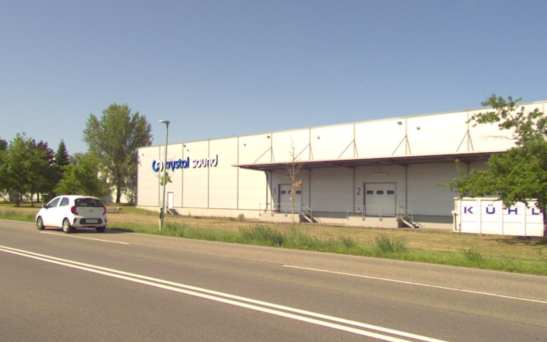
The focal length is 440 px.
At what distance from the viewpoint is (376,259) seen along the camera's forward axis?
1149 cm

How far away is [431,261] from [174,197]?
165ft

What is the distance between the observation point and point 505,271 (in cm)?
960

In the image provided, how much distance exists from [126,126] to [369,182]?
165 ft

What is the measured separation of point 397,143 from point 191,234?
27.2 metres

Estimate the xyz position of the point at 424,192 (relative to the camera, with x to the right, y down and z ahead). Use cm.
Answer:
(1262, 176, 3775)

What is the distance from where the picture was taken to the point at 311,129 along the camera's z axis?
149 feet

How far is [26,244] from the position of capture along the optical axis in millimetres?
12467

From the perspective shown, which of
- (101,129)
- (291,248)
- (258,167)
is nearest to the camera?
(291,248)

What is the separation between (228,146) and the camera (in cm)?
5220

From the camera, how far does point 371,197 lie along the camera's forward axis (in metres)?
40.9

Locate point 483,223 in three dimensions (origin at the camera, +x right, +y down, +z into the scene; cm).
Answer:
(1352, 329, 2912)

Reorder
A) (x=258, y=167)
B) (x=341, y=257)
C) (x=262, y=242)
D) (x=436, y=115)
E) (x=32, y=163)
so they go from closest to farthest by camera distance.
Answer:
(x=341, y=257) → (x=262, y=242) → (x=436, y=115) → (x=258, y=167) → (x=32, y=163)

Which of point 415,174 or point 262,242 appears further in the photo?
point 415,174

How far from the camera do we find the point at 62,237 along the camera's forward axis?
1534 centimetres

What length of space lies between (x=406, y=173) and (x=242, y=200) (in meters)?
19.5

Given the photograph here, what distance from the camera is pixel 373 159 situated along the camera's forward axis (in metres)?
35.1

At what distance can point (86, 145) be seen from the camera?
2891 inches

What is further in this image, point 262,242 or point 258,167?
point 258,167

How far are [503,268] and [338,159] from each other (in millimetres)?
33348

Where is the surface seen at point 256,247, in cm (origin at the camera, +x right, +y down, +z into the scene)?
(-53, 230, 1350)

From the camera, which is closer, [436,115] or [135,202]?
[436,115]

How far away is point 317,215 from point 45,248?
34.1m
